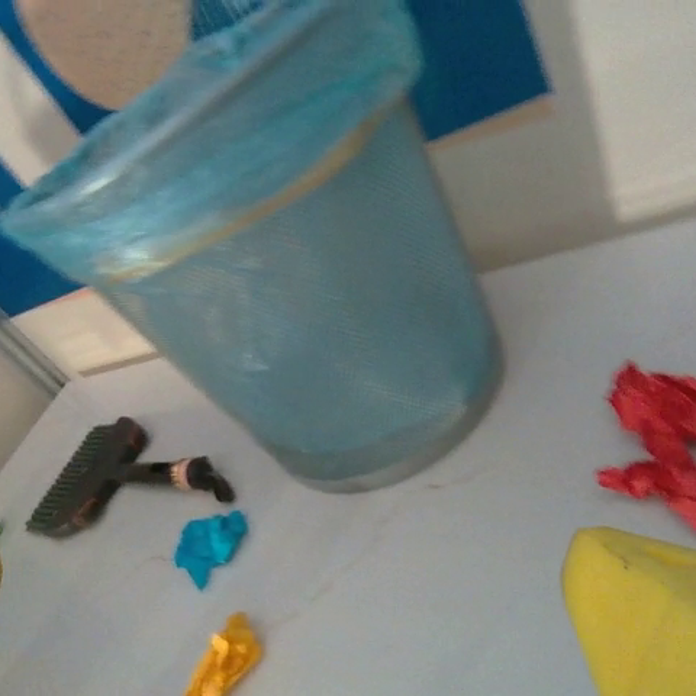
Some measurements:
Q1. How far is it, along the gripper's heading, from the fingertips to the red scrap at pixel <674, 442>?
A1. 6.9 inches

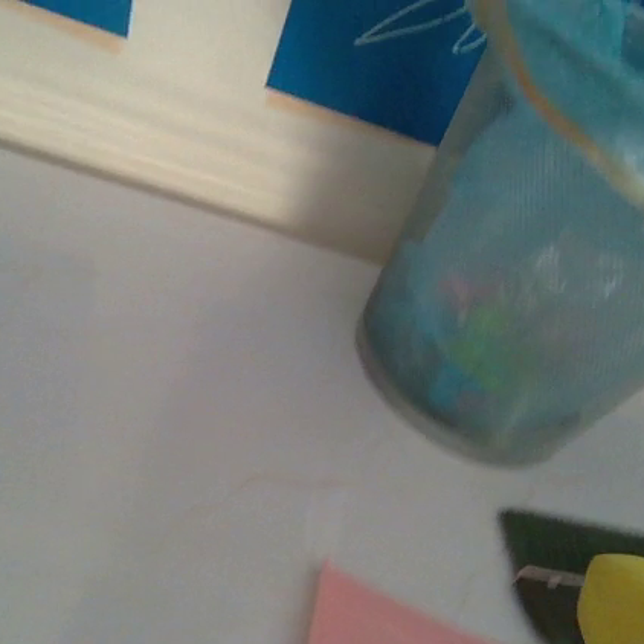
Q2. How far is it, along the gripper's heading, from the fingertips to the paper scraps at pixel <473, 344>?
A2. 12.1 inches

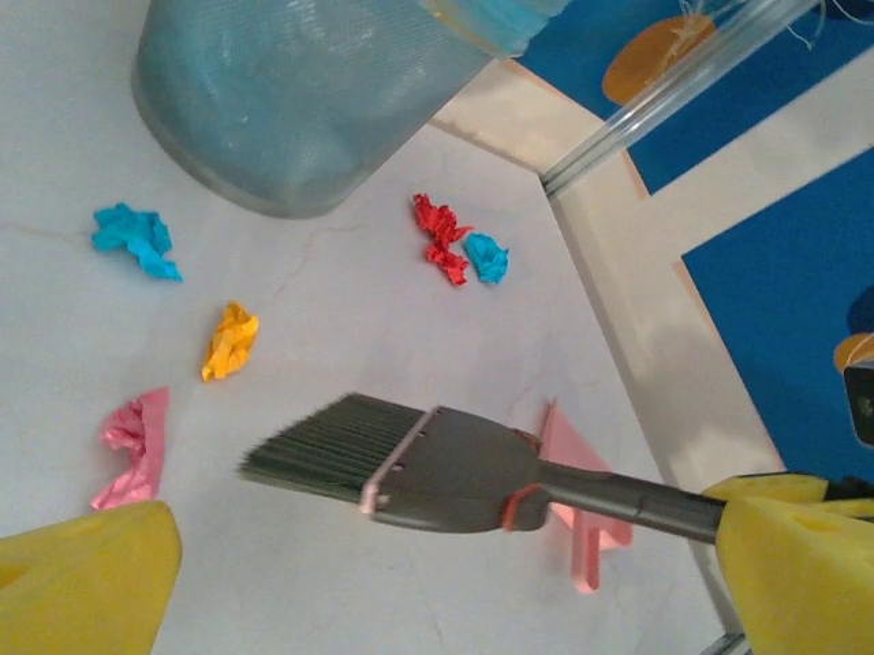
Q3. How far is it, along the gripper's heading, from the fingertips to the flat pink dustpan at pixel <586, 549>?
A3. 11.1 inches

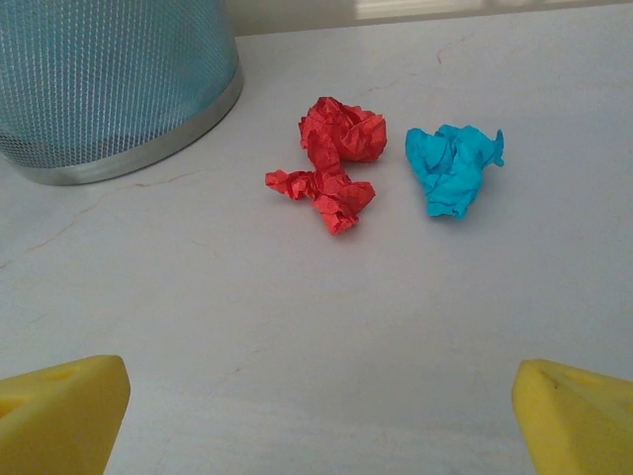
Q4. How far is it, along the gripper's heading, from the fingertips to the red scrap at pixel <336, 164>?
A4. 6.1 inches

